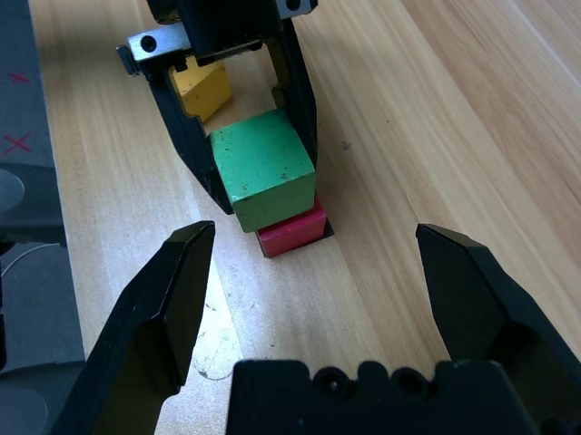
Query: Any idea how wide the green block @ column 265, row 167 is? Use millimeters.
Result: About 42 mm.
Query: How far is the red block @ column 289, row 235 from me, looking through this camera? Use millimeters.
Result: About 213 mm.
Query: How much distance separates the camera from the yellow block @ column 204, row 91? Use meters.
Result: About 0.261 m.
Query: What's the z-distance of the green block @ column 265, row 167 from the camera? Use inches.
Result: About 6.8 in.
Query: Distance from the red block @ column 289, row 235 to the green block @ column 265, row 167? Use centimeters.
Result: About 5.5 cm.
